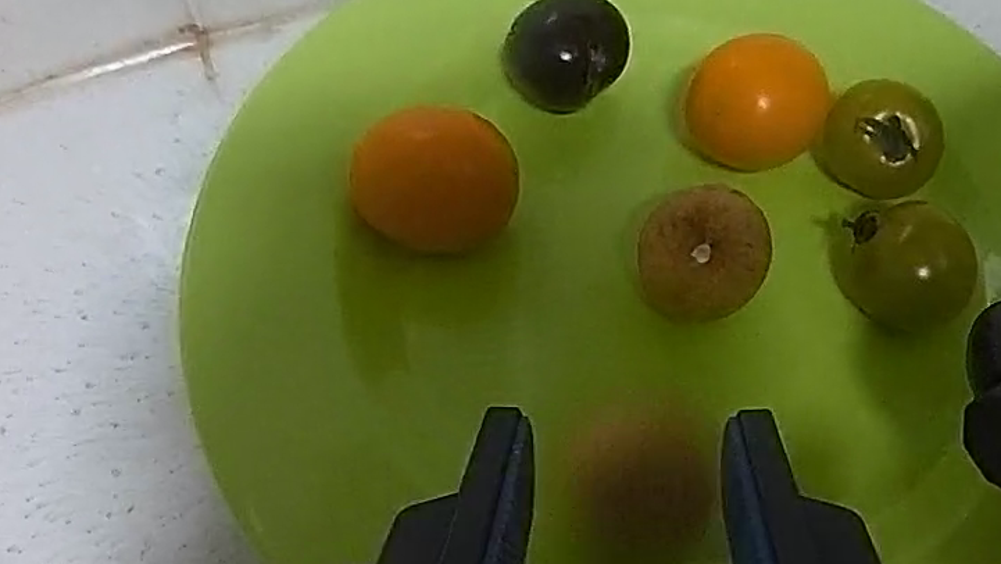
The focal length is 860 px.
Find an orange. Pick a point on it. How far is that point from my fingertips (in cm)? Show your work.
Where the fingertips would meet: at (626, 440), depth ≈ 13.1 cm
Orange: at (432, 181), depth ≈ 16.5 cm
Ahead = object depth − fingertip depth = 16.5 − 13.1 = 3.4 cm
Right of the fingertips ≈ -3.8 cm
Down from the fingertips ≈ -4.2 cm
Straight-line distance = √(ahead² + right² + down²) = √(3.4² + (-3.8)² + (-4.2)²) = 6.6 cm
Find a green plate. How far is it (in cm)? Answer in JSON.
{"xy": [340, 363], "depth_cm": 15.5}
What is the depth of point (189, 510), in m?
0.144
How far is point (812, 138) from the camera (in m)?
0.197
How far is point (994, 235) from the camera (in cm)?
19.7
